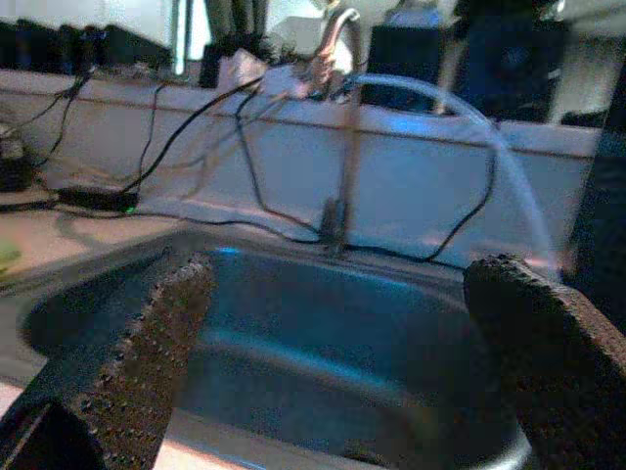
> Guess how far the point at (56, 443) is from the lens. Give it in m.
0.052
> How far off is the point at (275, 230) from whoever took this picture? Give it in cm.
67.3
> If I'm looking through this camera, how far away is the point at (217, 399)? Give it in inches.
20.5
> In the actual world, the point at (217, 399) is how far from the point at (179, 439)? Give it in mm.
316
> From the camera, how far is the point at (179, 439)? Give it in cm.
22.7
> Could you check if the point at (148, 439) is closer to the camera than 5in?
Yes.
